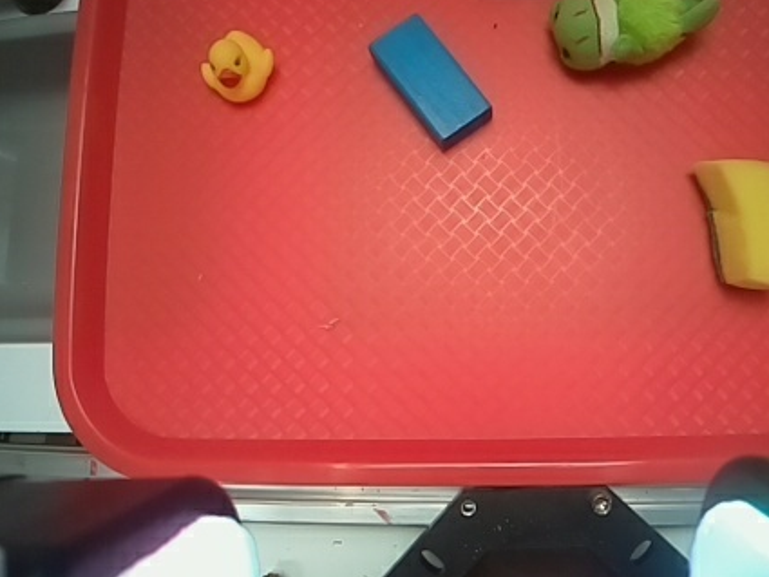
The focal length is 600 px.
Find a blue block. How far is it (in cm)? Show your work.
Pixel: (431, 80)
Edge pixels: (392, 30), (470, 132)
Size in the image = √((470 − 392)² + (132 − 30)²) = 128 px
True size ≈ 6.5 cm
Depth = focal length × true size ÷ size in the image = 600 × 6.5 ÷ 128 = 30.5 cm
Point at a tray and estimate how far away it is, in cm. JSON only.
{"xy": [502, 447], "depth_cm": 27.5}
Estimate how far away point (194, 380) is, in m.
0.287
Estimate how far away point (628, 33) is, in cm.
26.7
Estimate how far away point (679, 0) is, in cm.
26.7
